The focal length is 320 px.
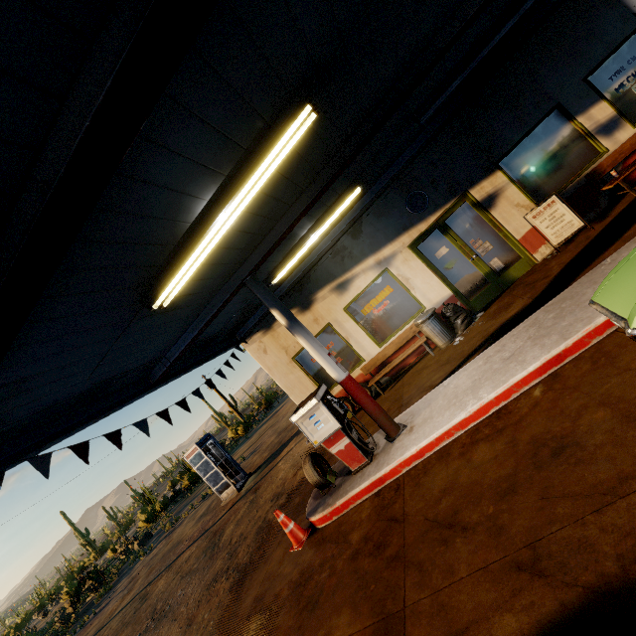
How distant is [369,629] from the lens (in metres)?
3.21

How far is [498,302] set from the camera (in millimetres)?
7805

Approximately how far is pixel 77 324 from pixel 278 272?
4.62 metres

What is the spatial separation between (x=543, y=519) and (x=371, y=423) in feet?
17.1

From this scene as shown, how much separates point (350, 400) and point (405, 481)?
4.75 m

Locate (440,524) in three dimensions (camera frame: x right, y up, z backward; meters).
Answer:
(1.36, -2.29, -3.53)

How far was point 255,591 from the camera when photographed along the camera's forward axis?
5.49 m

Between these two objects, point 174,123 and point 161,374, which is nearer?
point 174,123

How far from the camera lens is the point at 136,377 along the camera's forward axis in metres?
6.18

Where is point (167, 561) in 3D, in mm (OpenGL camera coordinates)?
(-6003, -9728, -12680)

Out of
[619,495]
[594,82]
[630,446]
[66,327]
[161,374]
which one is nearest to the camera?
[619,495]

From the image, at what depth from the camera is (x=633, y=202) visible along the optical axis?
6.47 meters

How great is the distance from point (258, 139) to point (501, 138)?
7.07 m

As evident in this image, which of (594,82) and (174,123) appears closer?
(174,123)

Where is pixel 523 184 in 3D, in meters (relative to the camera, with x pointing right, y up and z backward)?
(4.96, 3.23, -7.69)

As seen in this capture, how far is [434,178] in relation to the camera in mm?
8094

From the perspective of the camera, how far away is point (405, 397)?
746 centimetres

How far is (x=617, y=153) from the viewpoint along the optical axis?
6969 millimetres

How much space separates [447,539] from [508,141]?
8.39 m

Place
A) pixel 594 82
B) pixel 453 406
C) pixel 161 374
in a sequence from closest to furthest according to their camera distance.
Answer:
pixel 453 406 < pixel 161 374 < pixel 594 82

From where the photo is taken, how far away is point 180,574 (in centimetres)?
984

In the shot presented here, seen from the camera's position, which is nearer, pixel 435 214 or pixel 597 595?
pixel 597 595

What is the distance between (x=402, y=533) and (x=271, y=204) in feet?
15.3
